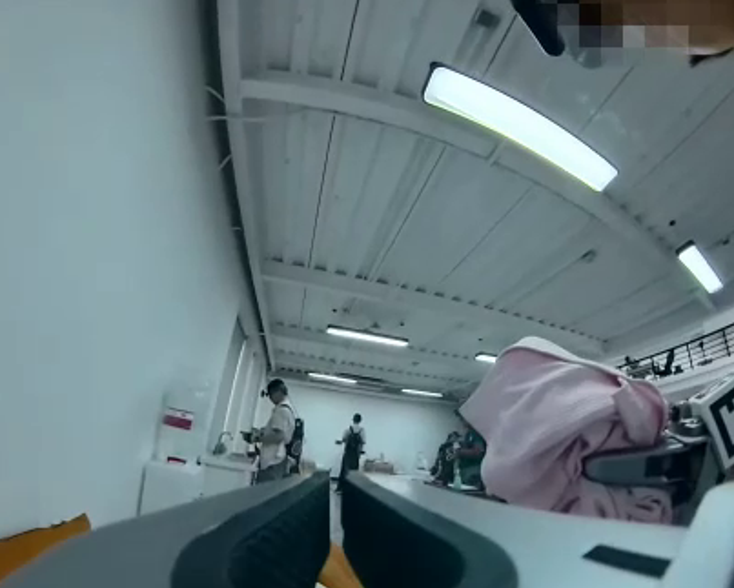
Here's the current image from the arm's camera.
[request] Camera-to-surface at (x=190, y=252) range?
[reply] about 1.42 meters
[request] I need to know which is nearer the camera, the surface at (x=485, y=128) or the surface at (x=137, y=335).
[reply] the surface at (x=137, y=335)
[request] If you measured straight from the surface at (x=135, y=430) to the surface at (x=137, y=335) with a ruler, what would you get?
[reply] about 0.46 meters
